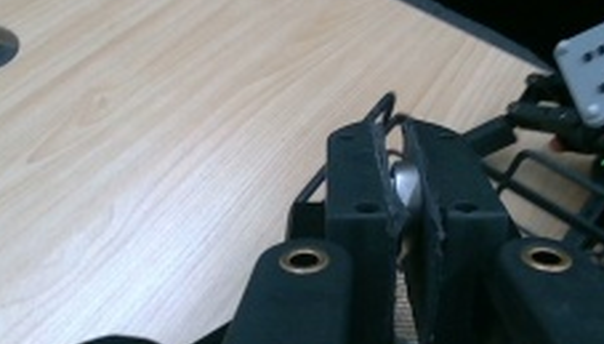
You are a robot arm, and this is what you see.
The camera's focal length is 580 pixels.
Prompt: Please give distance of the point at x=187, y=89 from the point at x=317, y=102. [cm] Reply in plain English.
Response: distance from the point at x=187, y=89 to the point at x=317, y=102 is roughly 9 cm

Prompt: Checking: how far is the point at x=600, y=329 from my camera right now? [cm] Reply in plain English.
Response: The range from the camera to the point at x=600, y=329 is 6 cm.

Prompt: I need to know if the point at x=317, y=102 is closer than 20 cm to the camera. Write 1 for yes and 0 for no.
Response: 0

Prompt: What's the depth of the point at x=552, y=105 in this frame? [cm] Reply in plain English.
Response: The depth of the point at x=552, y=105 is 35 cm.

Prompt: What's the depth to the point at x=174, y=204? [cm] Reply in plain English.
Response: The point at x=174, y=204 lies at roughly 35 cm from the camera.

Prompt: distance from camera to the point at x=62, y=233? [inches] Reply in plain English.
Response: The point at x=62, y=233 sits 13 in from the camera.

